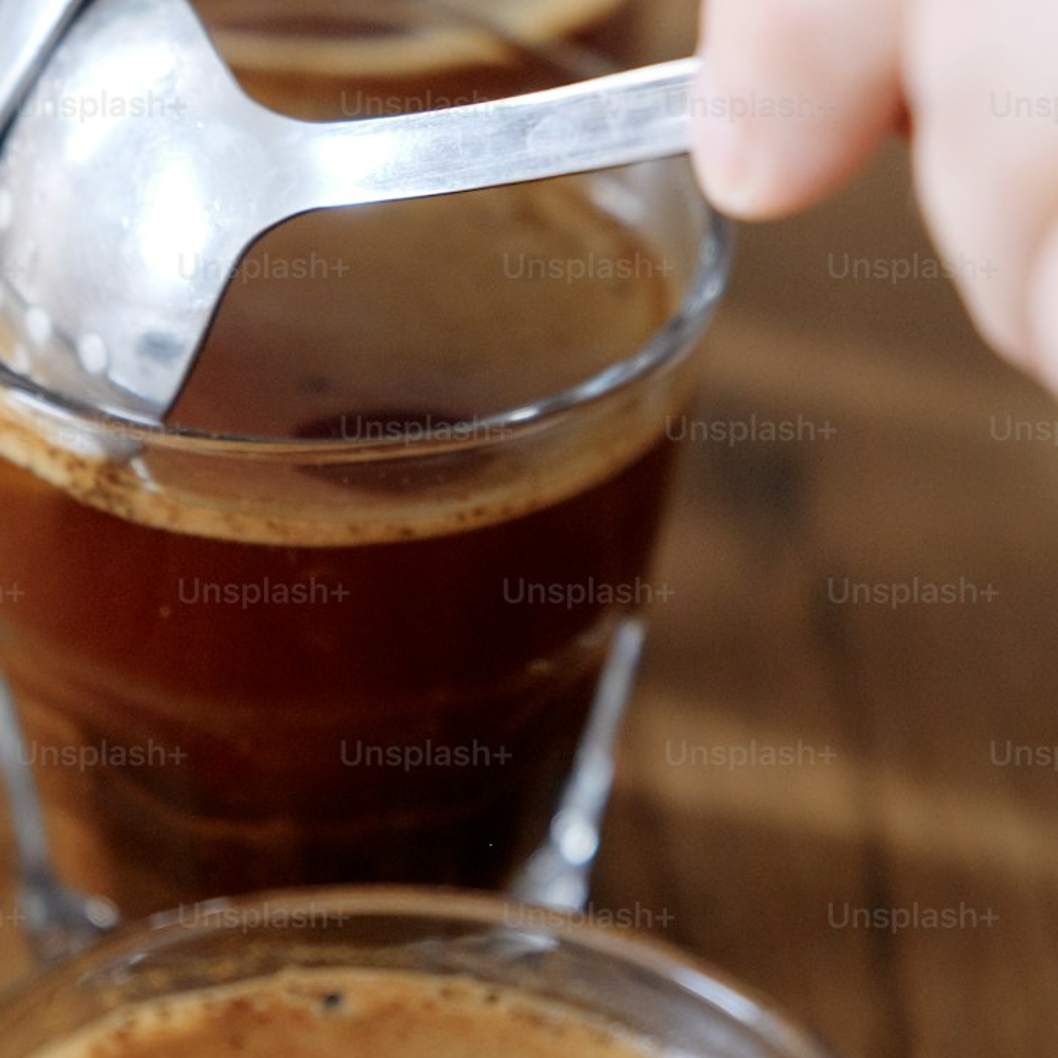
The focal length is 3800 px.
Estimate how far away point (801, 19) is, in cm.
28.4
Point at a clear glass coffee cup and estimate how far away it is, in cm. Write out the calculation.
Pixel: (328, 510)
Edge pixels: (94, 892), (567, 61)
Size in the image = sqrt((567 - 94)**2 + (892 - 61)**2) = 956 px
Real size ~ 8.6 cm
Distance = focal length * real size / size in the image = 3800 * 8.6 / 956 = 34.2 cm
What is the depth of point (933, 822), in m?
0.372
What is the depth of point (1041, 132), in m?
0.269
